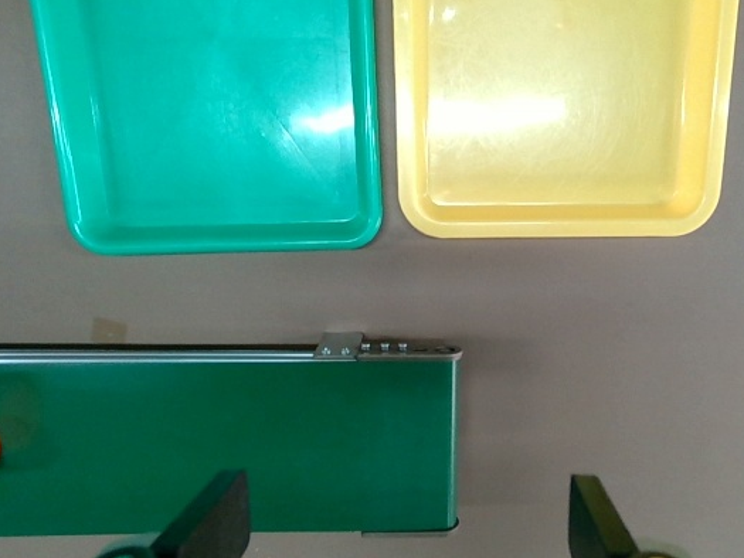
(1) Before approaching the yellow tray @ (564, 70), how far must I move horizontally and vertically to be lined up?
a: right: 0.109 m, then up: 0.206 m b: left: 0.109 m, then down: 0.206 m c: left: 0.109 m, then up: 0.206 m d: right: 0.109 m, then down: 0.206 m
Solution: a: right: 0.109 m, then up: 0.206 m
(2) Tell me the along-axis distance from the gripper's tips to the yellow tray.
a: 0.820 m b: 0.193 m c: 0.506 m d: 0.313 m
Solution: d: 0.313 m
